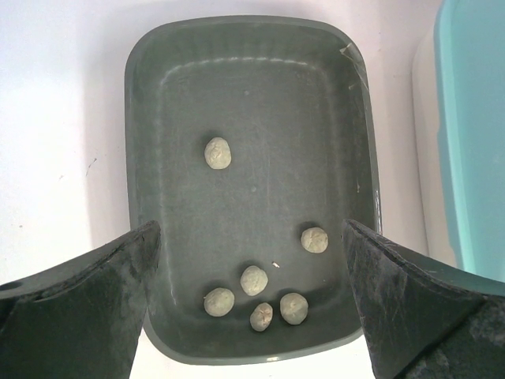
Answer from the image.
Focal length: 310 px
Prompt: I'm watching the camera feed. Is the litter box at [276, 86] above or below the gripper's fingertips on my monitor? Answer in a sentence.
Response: In the picture, the litter box at [276, 86] is above the gripper's fingertips.

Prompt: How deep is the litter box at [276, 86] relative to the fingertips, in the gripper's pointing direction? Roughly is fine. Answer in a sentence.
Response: To be level with the litter box at [276, 86], the gripper must still advance 26 centimeters.

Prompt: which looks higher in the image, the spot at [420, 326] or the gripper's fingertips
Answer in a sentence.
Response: In the image, the gripper's fingertips appear higher than the spot at [420, 326].

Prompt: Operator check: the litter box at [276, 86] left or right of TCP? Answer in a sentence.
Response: To grasp the litter box at [276, 86], the jaws have to slide right.

